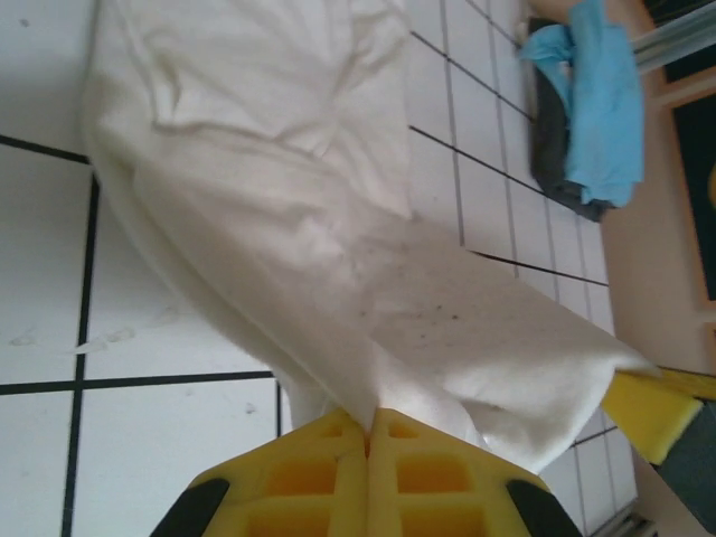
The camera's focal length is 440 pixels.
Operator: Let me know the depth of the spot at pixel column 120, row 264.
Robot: The depth is 0.201 m.
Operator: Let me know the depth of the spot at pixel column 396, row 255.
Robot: The depth is 0.306 m.
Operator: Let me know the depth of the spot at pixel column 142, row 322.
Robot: The depth is 0.203 m.
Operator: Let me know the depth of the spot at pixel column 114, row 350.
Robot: The depth is 0.194 m.
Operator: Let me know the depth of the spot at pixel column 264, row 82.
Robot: The depth is 0.267 m.
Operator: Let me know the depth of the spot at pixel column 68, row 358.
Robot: The depth is 0.182 m.
